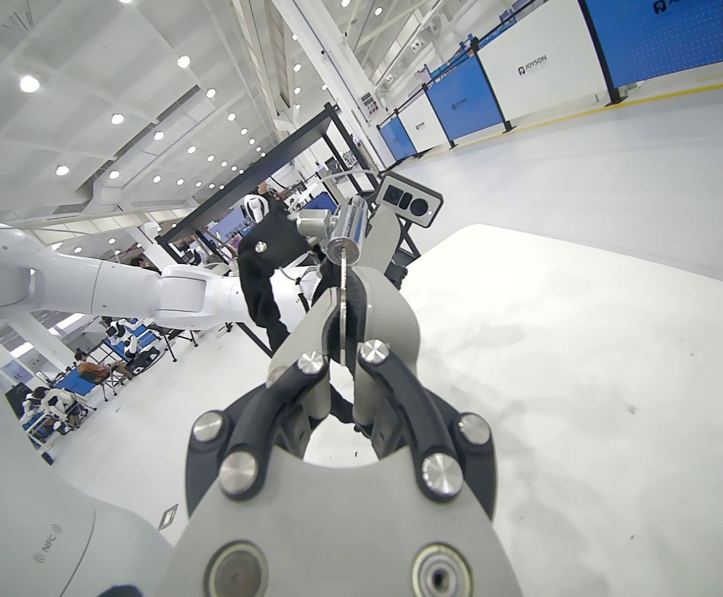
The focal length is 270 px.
Query: Does the silver lock near (344, 225) lie farther from the camera than the flat metal key near (342, 318)?
Result: Yes.
Query: Does the spot at pixel (602, 117) lie farther from the camera than the spot at pixel (179, 498)?
Result: Yes.
Query: Does the spot at pixel (443, 18) lie farther from the camera than the spot at pixel (122, 483)?
Result: Yes.
Query: Does the spot at pixel (625, 271) lie farther from the camera than the spot at pixel (135, 121)?
Result: No.
Query: Where along the depth axis is the spot at pixel (347, 324), counting from the camera? Use a full sentence.
Result: The distance between the lens and the spot at pixel (347, 324) is 0.11 m.
Query: What's the 3D distance the spot at pixel (443, 18) to the silver lock near (344, 225)? Use a full sentence.
Result: The vector from the spot at pixel (443, 18) to the silver lock near (344, 225) has a length of 6.10 m.
Query: How far is it from the flat metal key near (342, 318) over to the spot at pixel (625, 271)? Use a full sentence.
Result: In the real scene, the flat metal key near (342, 318) and the spot at pixel (625, 271) are separated by 0.42 m, point to point.
